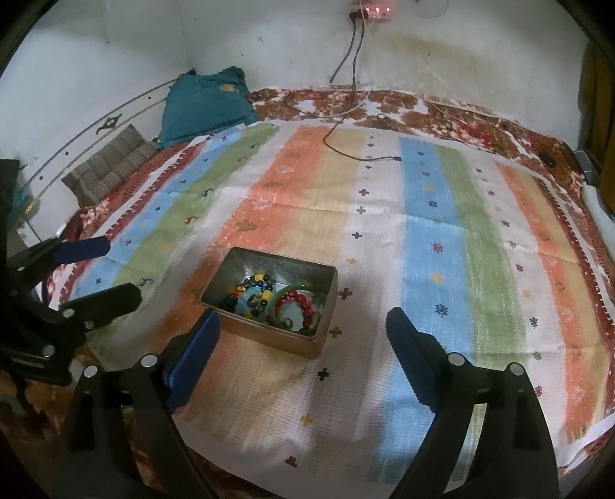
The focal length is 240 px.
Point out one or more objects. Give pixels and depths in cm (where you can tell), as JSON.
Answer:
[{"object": "teal pillow", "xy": [204, 104], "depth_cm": 75.5}, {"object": "black charger cable", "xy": [358, 157]}, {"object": "open metal tin", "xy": [269, 336], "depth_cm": 24.0}, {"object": "multicoloured bead bracelet", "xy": [252, 294]}, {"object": "dark red bead bracelet", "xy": [304, 303]}, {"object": "striped cloth", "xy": [442, 215], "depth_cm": 39.1}]

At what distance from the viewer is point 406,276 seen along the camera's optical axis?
1.046ft

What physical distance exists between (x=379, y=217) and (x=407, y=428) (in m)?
0.329

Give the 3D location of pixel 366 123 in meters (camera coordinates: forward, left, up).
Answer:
(0.702, -0.203, 0.435)

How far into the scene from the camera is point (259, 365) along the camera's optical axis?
253mm

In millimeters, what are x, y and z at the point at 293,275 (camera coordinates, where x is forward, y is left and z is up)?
(303, 18, -31)

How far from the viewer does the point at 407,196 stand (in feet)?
1.424

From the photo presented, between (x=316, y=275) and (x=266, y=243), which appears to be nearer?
(x=316, y=275)

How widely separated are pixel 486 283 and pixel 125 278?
0.623 m

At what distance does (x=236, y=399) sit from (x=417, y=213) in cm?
41.0

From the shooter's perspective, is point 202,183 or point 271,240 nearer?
point 271,240

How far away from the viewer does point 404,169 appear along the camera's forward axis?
0.501 m

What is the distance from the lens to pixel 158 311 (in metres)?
0.294

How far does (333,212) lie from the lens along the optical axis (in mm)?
420

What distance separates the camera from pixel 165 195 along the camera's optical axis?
20.08 inches

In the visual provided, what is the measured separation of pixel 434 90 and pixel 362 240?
878 millimetres

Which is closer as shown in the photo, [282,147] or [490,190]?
[490,190]

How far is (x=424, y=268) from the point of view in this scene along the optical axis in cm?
32.5
